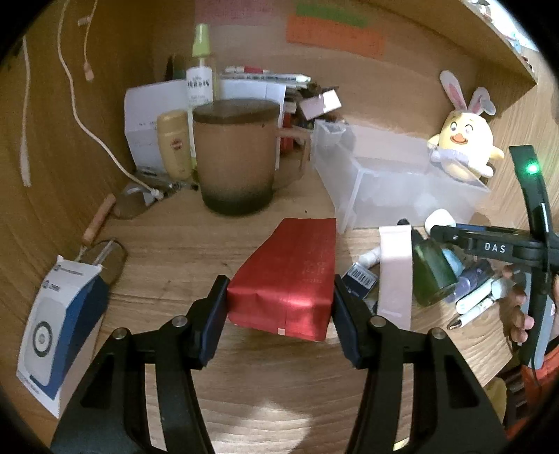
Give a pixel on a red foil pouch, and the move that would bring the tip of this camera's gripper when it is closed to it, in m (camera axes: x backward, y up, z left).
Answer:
[293, 269], offset (0.016, 0.011, -0.008)

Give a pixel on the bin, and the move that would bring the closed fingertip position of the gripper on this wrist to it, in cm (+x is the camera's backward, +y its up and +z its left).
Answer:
[395,175], offset (-4.9, 8.3, -11.1)

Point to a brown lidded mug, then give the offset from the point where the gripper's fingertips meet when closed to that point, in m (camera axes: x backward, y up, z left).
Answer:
(238, 154), offset (-0.054, 0.099, 0.037)

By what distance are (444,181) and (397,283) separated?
14.2 centimetres

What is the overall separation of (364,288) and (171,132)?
10.91 inches

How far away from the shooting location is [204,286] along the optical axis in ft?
0.548

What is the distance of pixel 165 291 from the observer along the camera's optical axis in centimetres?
15.9

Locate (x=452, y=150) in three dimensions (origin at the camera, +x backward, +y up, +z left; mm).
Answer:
(-333, 164, -379)

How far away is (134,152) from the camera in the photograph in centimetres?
26.4

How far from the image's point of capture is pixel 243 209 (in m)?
0.230

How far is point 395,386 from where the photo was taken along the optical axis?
41 millimetres

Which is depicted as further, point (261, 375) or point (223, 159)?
point (223, 159)

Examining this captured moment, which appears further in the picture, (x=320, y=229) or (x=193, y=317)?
(x=320, y=229)

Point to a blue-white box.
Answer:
(59, 321)

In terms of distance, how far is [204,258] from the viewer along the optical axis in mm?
190

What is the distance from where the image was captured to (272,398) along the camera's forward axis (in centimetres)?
10.5

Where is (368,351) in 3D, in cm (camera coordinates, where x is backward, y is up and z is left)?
(-6.1, -4.4, -3.1)

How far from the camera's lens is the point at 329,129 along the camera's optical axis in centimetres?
29.5

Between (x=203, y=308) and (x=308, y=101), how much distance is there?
348 millimetres

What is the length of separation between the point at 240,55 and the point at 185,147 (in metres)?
0.228

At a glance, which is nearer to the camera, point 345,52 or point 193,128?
point 193,128
